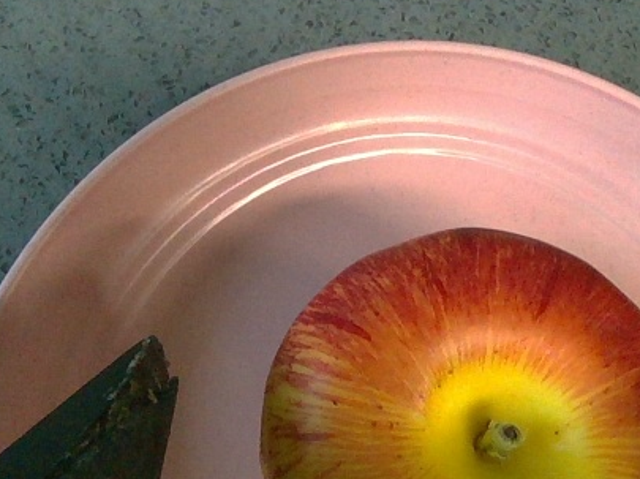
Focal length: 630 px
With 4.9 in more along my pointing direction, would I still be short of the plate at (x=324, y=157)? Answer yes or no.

No.

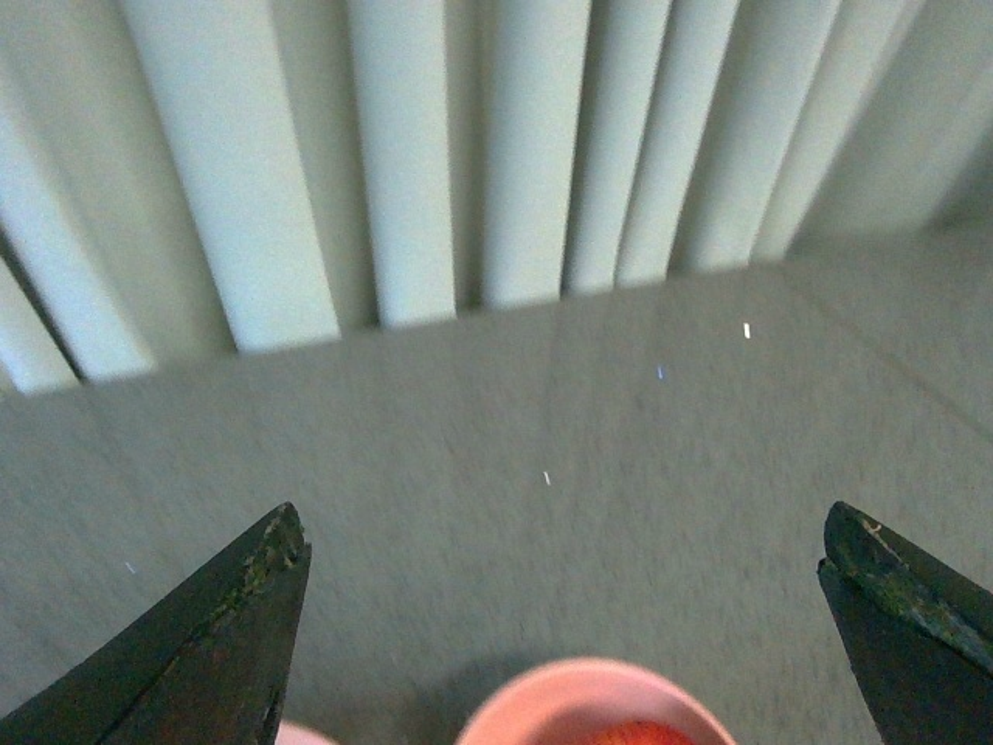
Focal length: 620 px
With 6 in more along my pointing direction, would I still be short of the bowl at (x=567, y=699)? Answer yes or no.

No.

